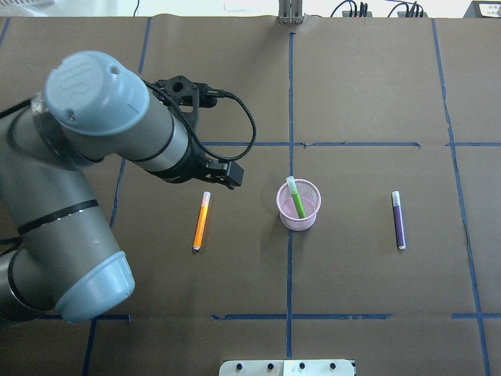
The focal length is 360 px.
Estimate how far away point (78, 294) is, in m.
0.350
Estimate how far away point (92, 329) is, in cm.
74.0
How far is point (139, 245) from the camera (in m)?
0.803
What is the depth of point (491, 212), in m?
0.840
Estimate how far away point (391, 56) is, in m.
0.992
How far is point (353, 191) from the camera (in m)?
0.856
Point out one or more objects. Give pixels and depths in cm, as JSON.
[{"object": "green highlighter pen", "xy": [290, 181], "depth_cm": 75.1}, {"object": "purple highlighter pen", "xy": [399, 223], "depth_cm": 81.8}, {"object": "aluminium frame post", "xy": [290, 11], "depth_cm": 99.2}, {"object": "orange highlighter pen", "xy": [205, 199], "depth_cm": 84.1}]
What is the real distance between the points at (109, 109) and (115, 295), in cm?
18.4
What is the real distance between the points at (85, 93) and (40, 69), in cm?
86.3
